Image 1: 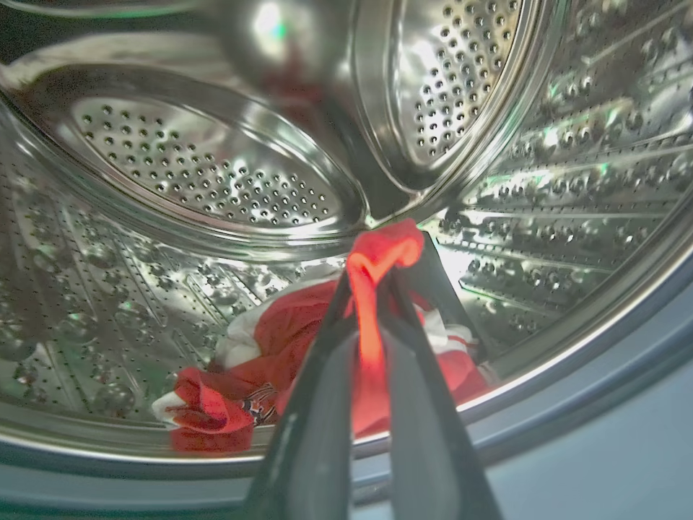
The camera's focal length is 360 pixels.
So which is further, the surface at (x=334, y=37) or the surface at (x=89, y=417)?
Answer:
surface at (x=334, y=37)
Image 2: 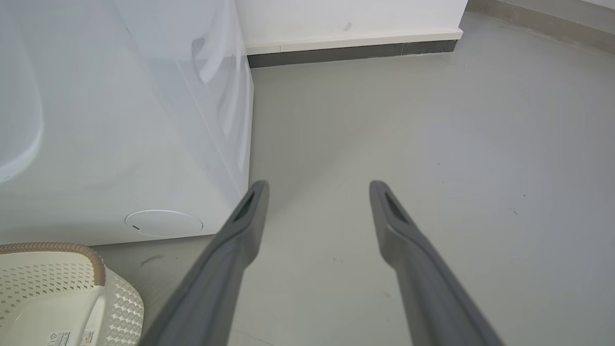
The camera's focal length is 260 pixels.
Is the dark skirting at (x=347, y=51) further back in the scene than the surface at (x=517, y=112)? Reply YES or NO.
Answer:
YES.
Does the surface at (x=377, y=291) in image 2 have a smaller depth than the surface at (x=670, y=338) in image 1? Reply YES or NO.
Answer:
NO.
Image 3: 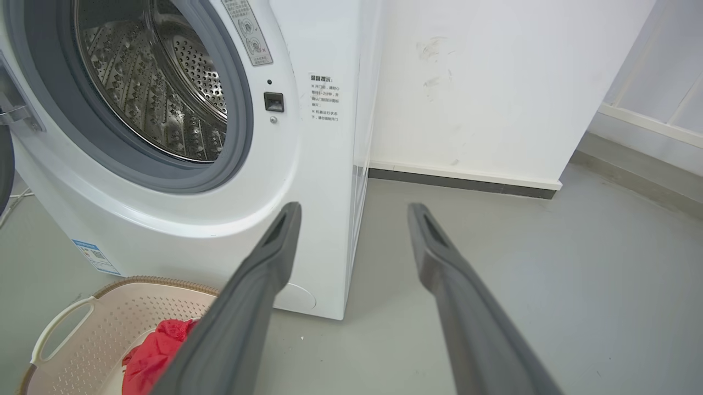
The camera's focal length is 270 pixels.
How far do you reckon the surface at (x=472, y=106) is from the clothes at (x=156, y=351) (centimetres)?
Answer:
98.1
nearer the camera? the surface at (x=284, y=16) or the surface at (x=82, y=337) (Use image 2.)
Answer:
surface at (x=82, y=337)
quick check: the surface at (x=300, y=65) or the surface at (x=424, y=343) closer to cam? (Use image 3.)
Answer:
surface at (x=300, y=65)
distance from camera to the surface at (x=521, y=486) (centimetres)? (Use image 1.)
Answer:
17.4
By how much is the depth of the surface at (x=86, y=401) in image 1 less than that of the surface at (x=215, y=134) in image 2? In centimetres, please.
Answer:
18.3
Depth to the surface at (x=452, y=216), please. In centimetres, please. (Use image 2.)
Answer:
50.0
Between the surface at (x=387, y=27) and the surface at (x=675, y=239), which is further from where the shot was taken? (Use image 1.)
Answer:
surface at (x=387, y=27)
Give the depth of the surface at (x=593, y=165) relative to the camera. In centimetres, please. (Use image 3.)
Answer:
113.6
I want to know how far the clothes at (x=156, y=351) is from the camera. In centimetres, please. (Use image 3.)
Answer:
46.6
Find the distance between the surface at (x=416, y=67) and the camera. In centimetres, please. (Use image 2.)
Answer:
80.5
